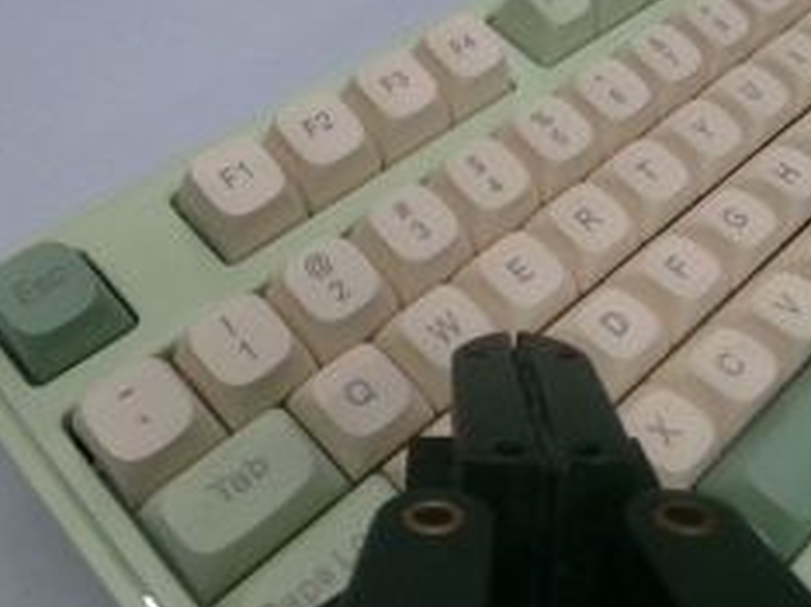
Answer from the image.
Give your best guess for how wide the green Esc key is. Something like 1.8 centimeters.
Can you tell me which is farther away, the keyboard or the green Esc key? That would be the keyboard.
